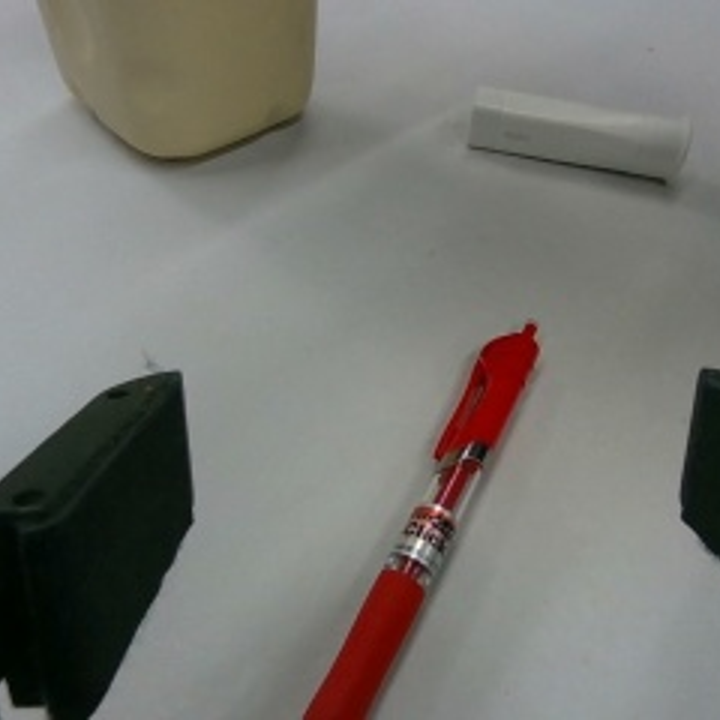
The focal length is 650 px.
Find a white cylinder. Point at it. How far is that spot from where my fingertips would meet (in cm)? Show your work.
Where the fingertips would meet: pixel (442, 403), depth ~ 11.4 cm
White cylinder: pixel (583, 127), depth ~ 26.6 cm
Forward = object depth - fingertip depth = 26.6 - 11.4 = 15.2 cm
Right of the fingertips ~ 7.1 cm
Down from the fingertips ~ -10.3 cm
Straight-line distance = sqrt(forward**2 + right**2 + down**2) = sqrt(15.2**2 + 7.1**2 + (-10.3)**2) = 19.7 cm
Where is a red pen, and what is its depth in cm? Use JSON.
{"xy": [442, 511], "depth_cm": 16.0}
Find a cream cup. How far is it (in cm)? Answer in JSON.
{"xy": [178, 67], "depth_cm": 21.5}
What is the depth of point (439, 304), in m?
0.220
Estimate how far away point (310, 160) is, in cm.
26.5
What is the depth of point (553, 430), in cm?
19.1
